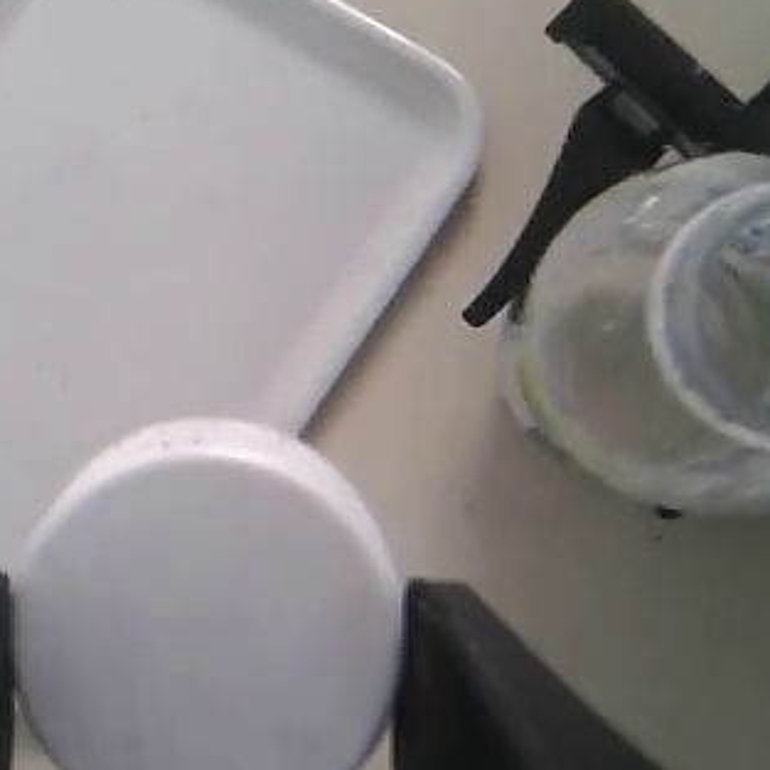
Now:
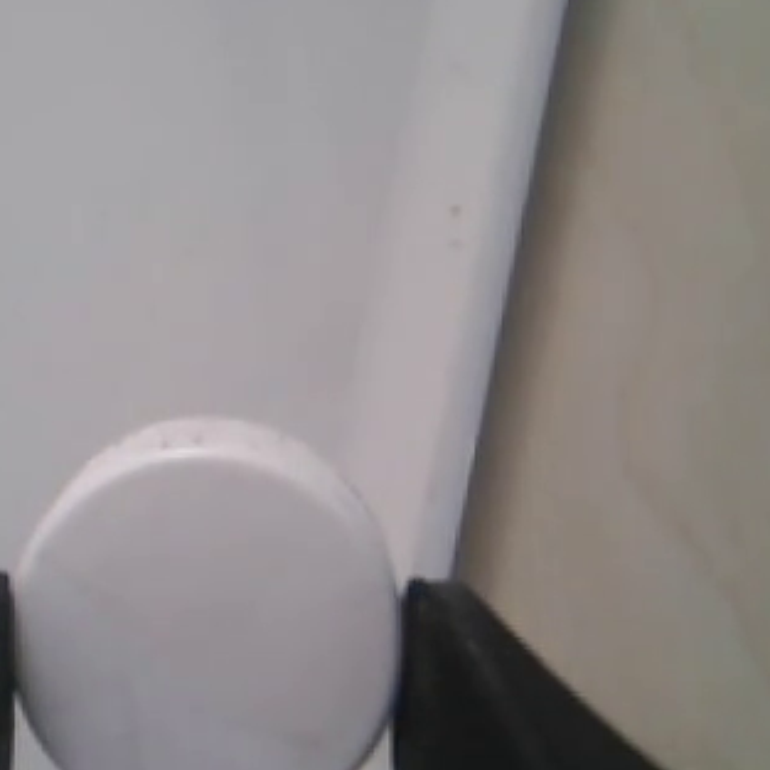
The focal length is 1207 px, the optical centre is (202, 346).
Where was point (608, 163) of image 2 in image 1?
[333, 404]
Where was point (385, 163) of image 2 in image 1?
[243, 364]
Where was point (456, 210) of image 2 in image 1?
[264, 396]
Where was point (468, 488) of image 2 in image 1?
hidden
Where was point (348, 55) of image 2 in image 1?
[248, 312]
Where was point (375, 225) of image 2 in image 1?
[228, 388]
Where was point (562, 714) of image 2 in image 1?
on the gripper
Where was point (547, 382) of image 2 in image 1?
hidden
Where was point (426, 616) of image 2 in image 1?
on the gripper
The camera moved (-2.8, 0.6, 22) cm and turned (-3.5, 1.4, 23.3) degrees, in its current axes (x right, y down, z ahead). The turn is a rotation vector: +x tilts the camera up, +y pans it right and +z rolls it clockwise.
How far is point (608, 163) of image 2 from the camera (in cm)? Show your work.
Same point in image 1: (333, 404)
Lens distortion: small
Corrected for the turn = (333, 404) rotated by (3.5, -1.4, -23.3) degrees = (301, 282)
Shift in x = 301 - 608 = -307 px
Pixels from centre = 301 - 202 = 99 px
Depth = (focal length * move right - pixels from centre * move ahead) / shift = (1207 * (-2.8) - 99 * 22) / (-307) = (-3379.6 - 2178) / (-307) = -5557.6 / (-307) = 18.1 cm
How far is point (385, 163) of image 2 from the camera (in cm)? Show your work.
Same point in image 1: (243, 364)
Lens distortion: small
Corrected for the turn = (243, 364) rotated by (3.5, -1.4, -23.3) degrees = (203, 280)
Shift in x = 203 - 385 = -182 px
Pixels from centre = 203 - 202 = 1 px
Depth = (focal length * move right - pixels from centre * move ahead) / shift = (1207 * (-2.8) - 1 * 22) / (-182) = (-3379.6 - 22) / (-182) = -3401.6 / (-182) = 18.7 cm
